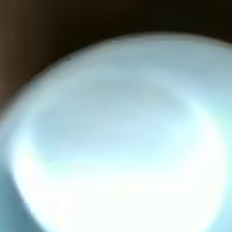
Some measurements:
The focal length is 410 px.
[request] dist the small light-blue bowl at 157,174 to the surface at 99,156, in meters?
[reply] My estimate is 0.025 m.
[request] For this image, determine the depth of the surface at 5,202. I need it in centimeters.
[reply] 15.5 cm, roughly.
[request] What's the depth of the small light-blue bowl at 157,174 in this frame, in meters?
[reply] 0.175 m or so.
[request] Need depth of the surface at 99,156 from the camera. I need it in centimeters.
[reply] About 16.9 cm.
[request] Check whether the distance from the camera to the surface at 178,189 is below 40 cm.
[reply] Yes
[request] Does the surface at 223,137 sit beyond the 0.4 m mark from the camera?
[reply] No
